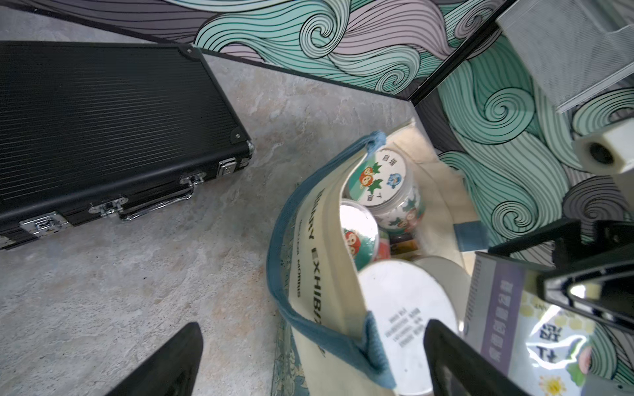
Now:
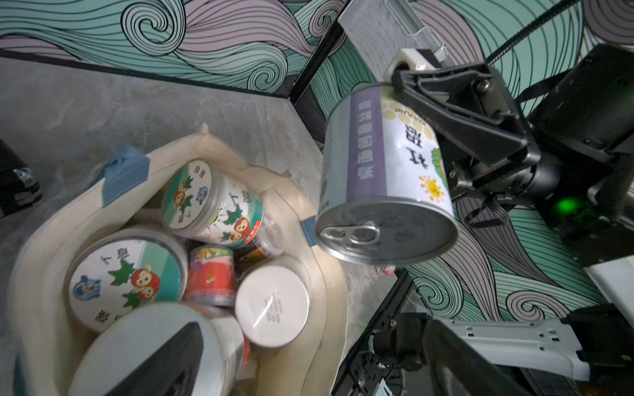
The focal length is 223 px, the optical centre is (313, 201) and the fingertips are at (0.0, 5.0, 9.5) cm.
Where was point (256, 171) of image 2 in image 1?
[433, 167]
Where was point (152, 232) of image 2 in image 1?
[356, 204]
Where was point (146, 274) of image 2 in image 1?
[353, 236]
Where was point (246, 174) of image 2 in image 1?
[420, 168]
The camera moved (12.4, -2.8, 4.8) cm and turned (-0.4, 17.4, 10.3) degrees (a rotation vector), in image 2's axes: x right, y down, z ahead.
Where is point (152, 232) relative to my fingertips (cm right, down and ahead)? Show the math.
Same point in image 1: (356, 204)
Lens distortion: small
Corrected for the turn = (356, 204) rotated by (0.4, -17.4, -10.3) degrees = (288, 201)
Shift in x = 288 - 152 = 136 px
Pixels from centre = 288 - 313 = -25 px
Depth = (focal length * move right - pixels from centre * move ahead) / shift = (223 * 12.4 - (-25) * 4.8) / 136 = (2765.2 - (-120)) / 136 = 2885.2 / 136 = 21.2 cm
Right of the camera ≈ -15.3 cm
Down from the camera ≈ 2.7 cm
From the fingertips = (right, down, depth) - fingertips = (-15.3, 2.7, 21.2) - (0.0, 5.0, 9.5) = (-15.3, -2.3, 11.7) cm
Between the fingers? no
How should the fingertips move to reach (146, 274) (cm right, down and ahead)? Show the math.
Same point in image 1: (353, 236)
Lens distortion: small
Corrected for the turn = (353, 236) rotated by (0.4, -17.4, -10.3) degrees = (290, 232)
Shift in x = 290 - 146 = 144 px
Pixels from centre = 290 - 313 = -23 px
Depth = (focal length * move right - pixels from centre * move ahead) / shift = (223 * 12.4 - (-23) * 4.8) / 144 = (2765.2 - (-110.4)) / 144 = 2875.6 / 144 = 20.0 cm
Right of the camera ≈ -15.0 cm
Down from the camera ≈ 6.1 cm
From the fingertips = (right, down, depth) - fingertips = (-15.0, 6.1, 20.0) - (0.0, 5.0, 9.5) = (-15.0, 1.1, 10.5) cm
Between the fingers? no
